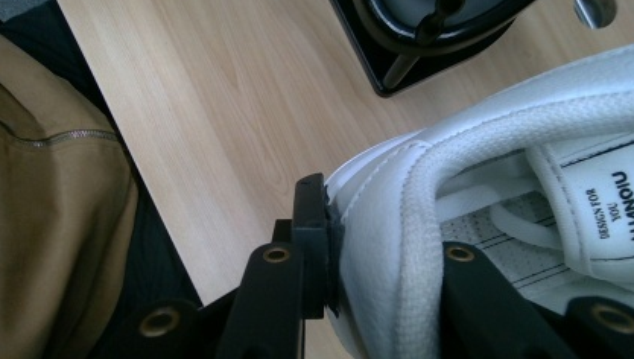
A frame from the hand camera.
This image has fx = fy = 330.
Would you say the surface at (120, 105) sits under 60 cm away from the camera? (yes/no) yes
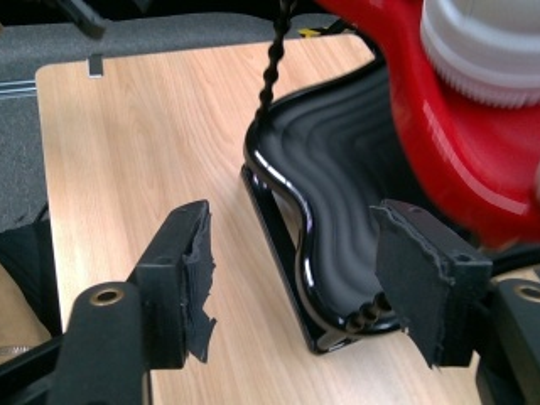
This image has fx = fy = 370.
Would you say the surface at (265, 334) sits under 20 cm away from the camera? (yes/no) no
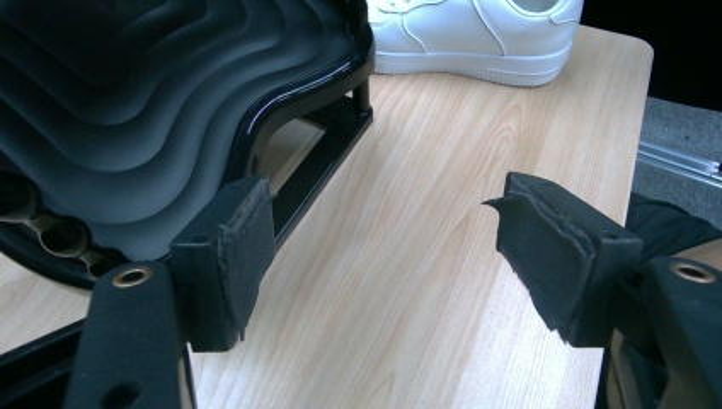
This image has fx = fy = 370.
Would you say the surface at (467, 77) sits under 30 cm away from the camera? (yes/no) no
